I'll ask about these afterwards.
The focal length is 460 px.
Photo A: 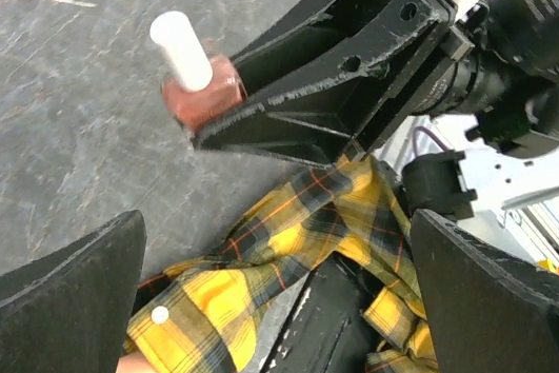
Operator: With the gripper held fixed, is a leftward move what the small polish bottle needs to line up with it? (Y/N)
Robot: N.
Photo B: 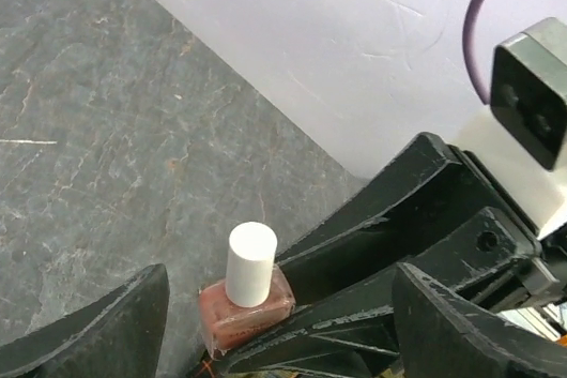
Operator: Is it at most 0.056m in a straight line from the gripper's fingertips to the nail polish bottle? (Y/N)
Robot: Y.
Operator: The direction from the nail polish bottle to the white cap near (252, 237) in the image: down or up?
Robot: Up.
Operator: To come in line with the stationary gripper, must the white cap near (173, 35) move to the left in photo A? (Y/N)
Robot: N.
